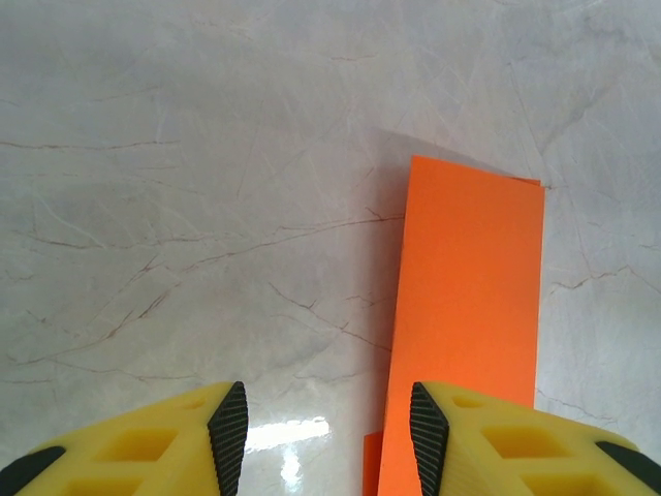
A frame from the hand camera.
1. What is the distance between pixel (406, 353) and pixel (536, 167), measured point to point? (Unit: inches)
4
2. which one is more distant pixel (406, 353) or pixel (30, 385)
pixel (406, 353)
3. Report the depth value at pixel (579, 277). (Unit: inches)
8
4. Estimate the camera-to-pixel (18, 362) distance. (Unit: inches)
4
